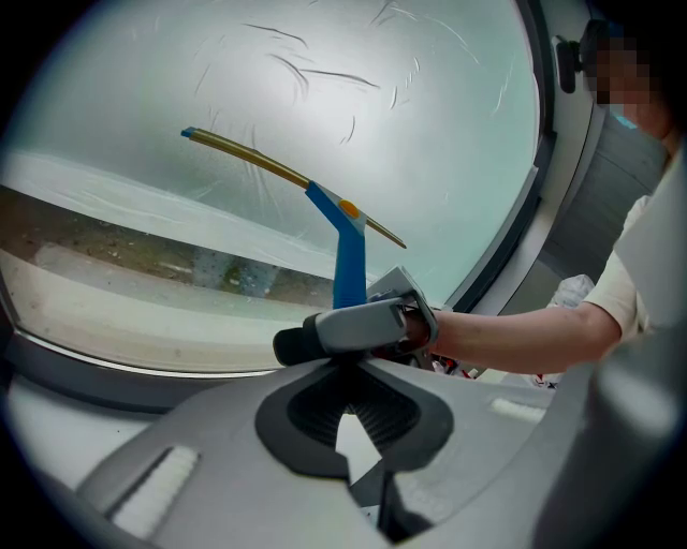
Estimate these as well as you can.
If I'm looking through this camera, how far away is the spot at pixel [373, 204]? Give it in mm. Roughly 228 mm from the viewpoint.
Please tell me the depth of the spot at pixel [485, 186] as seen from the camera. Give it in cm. Roughly 37.3 cm from the viewpoint.
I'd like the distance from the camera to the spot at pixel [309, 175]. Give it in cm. Somewhere near 16.1 cm.
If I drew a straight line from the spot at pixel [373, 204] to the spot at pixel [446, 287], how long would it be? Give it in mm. It comes to 704 mm.
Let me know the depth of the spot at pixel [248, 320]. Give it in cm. Around 52.5 cm.
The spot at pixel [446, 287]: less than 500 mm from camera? No
